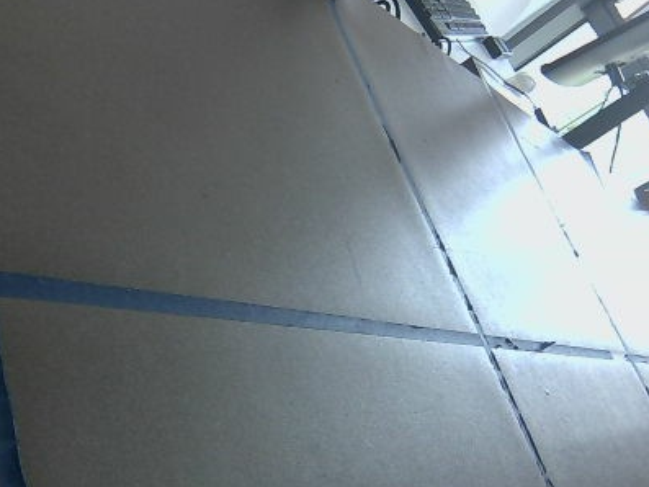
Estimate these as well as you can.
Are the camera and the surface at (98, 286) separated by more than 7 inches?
yep
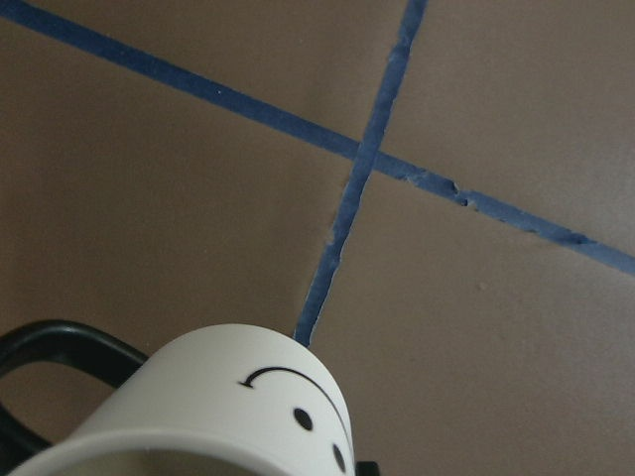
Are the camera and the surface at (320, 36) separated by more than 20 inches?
nope
